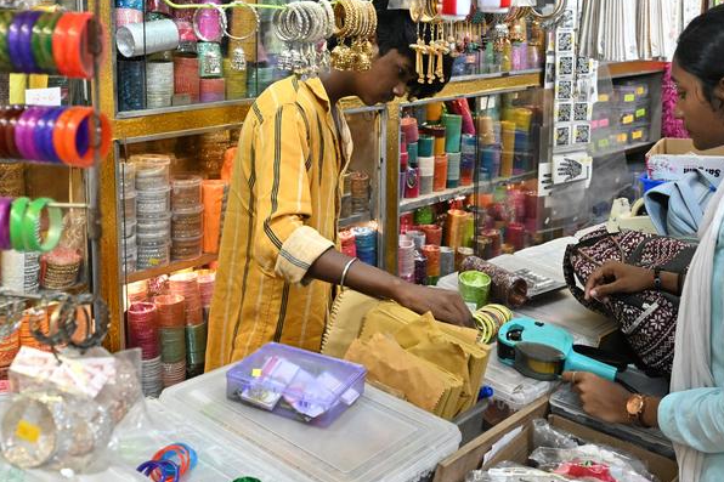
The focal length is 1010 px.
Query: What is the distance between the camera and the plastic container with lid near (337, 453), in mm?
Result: Roughly 1316 millimeters.
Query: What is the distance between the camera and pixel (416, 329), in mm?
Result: Roughly 1607 millimeters.
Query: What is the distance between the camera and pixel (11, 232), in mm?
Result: Roughly 926 millimeters.
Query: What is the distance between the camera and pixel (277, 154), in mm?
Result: Roughly 1865 millimeters.
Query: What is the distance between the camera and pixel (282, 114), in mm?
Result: Roughly 1910 millimeters.
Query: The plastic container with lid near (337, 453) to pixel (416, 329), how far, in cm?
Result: 33 centimeters or so.
